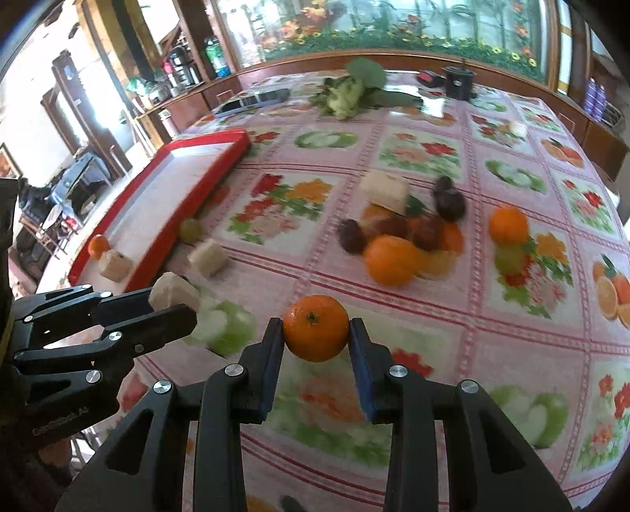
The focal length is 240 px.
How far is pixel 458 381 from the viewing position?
113 mm

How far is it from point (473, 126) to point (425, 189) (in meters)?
0.19

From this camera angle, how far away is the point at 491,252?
0.501ft

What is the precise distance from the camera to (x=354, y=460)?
10.0 centimetres

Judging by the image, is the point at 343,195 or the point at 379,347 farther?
the point at 343,195

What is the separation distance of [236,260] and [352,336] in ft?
0.42

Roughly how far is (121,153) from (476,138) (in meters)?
3.95

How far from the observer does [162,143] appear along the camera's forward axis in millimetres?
1658

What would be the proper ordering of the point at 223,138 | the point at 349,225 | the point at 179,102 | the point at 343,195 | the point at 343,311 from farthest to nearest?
1. the point at 179,102
2. the point at 223,138
3. the point at 343,195
4. the point at 349,225
5. the point at 343,311

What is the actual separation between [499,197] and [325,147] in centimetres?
20.5

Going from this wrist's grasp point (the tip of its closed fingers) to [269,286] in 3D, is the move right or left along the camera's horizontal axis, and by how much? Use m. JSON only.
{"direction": "left", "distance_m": 0.033}

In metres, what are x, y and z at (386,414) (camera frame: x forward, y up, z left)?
(0.064, -0.048, -0.023)

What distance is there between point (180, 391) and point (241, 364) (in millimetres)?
26

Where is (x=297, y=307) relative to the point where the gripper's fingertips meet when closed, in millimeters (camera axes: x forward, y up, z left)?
(-16, 15, 9)

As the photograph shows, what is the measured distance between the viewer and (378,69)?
326 millimetres

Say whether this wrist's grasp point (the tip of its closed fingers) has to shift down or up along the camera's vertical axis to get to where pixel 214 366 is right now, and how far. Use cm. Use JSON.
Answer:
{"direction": "down", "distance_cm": 3.6}

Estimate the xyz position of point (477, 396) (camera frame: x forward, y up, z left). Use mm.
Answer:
(57, -44, -54)

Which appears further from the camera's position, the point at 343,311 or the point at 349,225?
the point at 349,225

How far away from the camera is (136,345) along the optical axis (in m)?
0.09

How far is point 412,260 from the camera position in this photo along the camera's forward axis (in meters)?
0.14

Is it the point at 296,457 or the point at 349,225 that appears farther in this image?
the point at 349,225

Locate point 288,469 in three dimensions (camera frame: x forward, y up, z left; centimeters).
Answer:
(10.2, -12.0, 1.4)

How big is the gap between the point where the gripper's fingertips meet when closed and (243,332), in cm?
6.0

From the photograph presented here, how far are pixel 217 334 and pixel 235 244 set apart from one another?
83 millimetres

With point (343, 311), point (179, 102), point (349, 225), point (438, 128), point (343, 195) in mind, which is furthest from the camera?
point (179, 102)

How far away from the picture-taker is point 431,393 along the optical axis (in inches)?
2.66

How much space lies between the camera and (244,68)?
1079 mm
